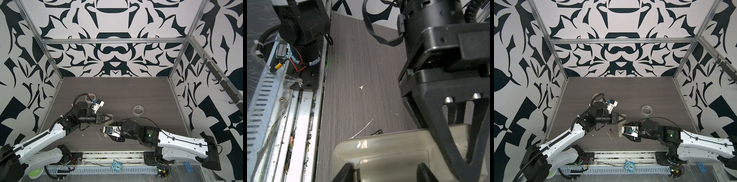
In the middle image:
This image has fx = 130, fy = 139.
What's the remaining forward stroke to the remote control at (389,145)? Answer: approx. 0.5 inches
